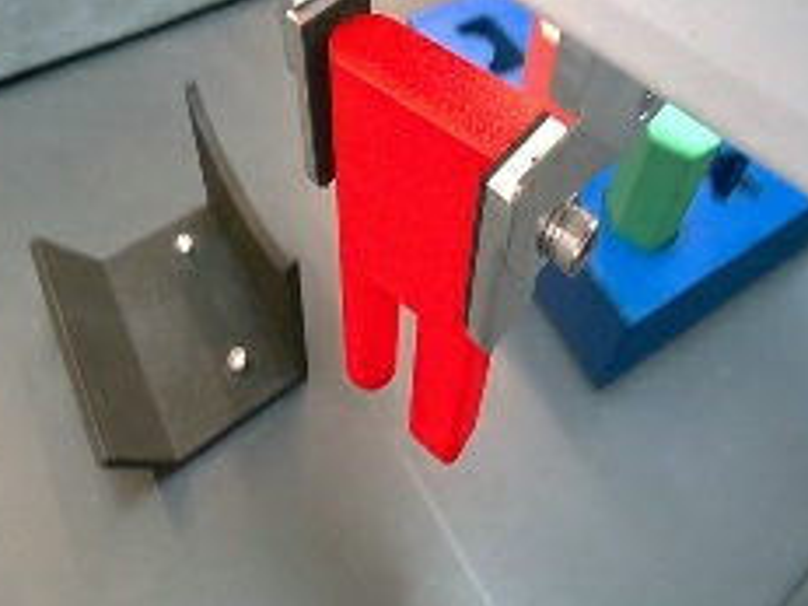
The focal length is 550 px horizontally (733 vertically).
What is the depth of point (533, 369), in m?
0.32
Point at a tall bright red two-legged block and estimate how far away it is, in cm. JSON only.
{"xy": [417, 131], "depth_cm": 12.2}
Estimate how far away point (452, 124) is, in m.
0.12
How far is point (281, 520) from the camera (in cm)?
27.2
